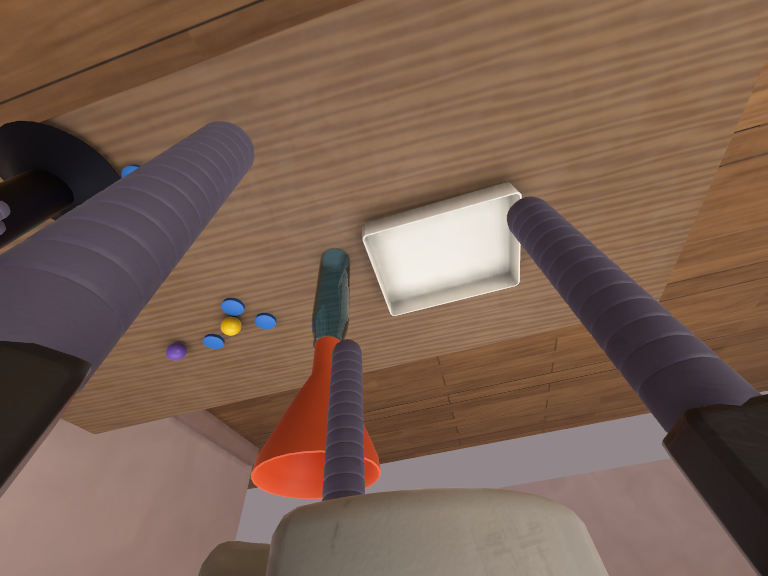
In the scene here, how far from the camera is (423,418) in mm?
2590

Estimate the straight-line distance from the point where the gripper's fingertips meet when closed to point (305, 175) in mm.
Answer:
387

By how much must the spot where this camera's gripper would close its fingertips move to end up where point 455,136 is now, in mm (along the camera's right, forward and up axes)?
(111, 314, 208)

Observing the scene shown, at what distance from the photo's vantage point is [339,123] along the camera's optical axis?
1.413 ft

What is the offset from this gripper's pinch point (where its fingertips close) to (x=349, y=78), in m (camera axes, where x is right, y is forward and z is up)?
(-0.040, 0.258, 0.256)

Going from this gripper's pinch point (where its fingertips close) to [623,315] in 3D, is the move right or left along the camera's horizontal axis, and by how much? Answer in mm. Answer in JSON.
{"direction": "right", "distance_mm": 63}

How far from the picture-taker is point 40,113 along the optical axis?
1.015 m

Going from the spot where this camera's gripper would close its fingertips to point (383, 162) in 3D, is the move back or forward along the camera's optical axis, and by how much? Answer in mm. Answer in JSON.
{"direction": "forward", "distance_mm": 330}

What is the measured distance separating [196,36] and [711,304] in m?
2.924

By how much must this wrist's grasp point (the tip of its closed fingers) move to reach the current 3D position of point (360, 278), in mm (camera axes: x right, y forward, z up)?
(-42, 473, 1)

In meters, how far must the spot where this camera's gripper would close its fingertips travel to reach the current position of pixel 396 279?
0.479

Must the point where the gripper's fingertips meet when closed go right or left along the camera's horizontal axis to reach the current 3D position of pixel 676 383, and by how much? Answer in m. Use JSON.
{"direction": "right", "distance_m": 0.063}

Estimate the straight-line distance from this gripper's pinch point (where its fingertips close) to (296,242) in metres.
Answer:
0.441

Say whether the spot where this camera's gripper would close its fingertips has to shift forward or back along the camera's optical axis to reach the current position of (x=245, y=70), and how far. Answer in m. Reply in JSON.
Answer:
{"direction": "forward", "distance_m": 0.245}

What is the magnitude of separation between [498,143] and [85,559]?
235.2 centimetres

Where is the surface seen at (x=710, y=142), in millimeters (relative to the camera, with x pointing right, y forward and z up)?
(522, 488, 233)

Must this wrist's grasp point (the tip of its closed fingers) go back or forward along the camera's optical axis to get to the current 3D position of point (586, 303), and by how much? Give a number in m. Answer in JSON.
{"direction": "back", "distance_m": 0.057}

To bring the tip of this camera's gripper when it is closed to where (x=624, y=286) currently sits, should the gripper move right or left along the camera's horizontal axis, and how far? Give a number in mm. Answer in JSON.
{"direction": "right", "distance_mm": 67}

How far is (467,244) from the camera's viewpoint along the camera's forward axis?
576 millimetres

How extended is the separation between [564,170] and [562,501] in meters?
4.633
